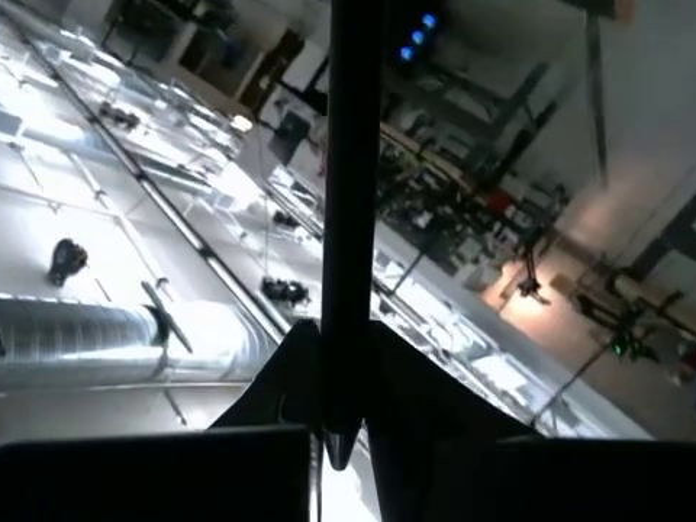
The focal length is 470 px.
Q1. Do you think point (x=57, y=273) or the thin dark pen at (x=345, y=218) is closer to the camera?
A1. thin dark pen at (x=345, y=218)

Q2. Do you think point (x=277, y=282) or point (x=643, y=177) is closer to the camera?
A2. point (x=643, y=177)

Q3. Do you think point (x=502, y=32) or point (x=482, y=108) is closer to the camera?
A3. point (x=502, y=32)

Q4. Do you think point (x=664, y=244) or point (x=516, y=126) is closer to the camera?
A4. point (x=664, y=244)

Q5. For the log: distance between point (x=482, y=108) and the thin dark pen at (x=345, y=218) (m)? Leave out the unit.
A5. 3.38

